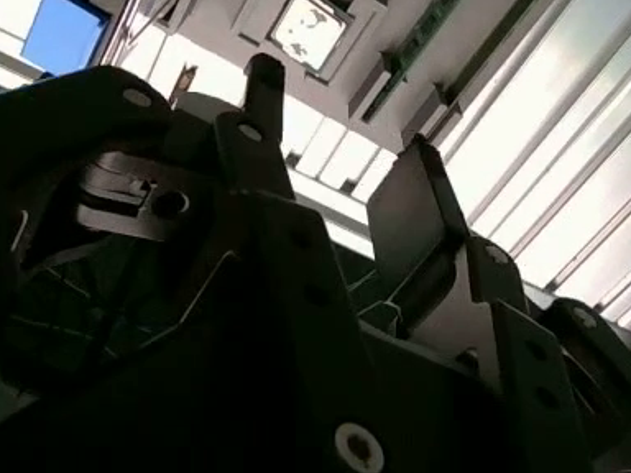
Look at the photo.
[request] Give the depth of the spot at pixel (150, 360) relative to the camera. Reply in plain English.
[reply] The depth of the spot at pixel (150, 360) is 2.9 inches.
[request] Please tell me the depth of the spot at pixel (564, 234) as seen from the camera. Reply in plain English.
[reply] The range from the camera to the spot at pixel (564, 234) is 16.8 inches.
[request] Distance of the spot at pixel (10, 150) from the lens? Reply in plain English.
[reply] From the lens, the spot at pixel (10, 150) is about 3.3 inches away.
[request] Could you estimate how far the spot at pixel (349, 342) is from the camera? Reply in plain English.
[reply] The distance between the lens and the spot at pixel (349, 342) is 3.1 inches.
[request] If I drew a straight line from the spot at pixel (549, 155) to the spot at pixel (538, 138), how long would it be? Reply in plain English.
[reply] The actual distance between the spot at pixel (549, 155) and the spot at pixel (538, 138) is close to 0.6 inches.
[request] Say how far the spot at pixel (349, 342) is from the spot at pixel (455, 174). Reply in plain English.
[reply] The spot at pixel (455, 174) lies at a distance from the spot at pixel (349, 342) of about 13.4 inches.
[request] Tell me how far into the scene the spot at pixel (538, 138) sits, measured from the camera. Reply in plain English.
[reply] In this image, the depth of the spot at pixel (538, 138) is roughly 15.2 inches.
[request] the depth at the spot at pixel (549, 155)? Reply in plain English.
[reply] In camera coordinates, the spot at pixel (549, 155) has a depth of 15.5 inches.
